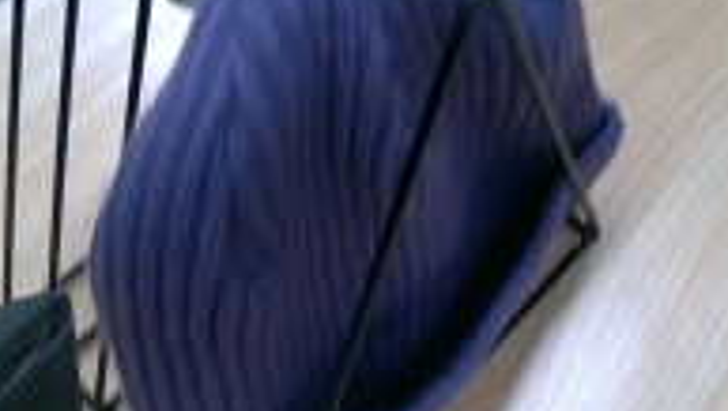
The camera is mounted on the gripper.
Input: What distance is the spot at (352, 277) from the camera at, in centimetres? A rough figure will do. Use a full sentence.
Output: The z-distance from the camera to the spot at (352, 277) is 22 centimetres.
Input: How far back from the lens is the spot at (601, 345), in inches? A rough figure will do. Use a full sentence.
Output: The depth of the spot at (601, 345) is 12 inches.
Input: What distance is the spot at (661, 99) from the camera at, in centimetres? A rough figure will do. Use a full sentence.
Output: Measured from the camera, the spot at (661, 99) is 39 centimetres away.
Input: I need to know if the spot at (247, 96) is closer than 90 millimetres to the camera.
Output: no
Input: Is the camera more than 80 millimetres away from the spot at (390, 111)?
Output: yes
